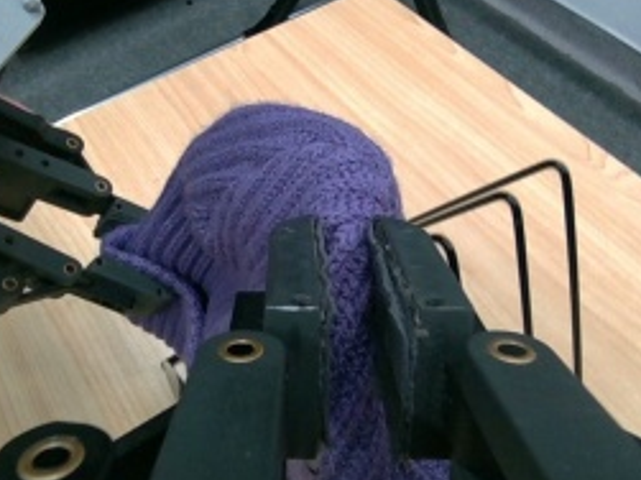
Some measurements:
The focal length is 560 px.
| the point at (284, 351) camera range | 7.0 cm |
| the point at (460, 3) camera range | 154.8 cm |
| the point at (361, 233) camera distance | 11.6 cm |
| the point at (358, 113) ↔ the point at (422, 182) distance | 8.7 cm |
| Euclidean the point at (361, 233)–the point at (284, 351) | 5.0 cm |
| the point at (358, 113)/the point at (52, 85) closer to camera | the point at (358, 113) |
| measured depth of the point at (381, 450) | 9.2 cm |
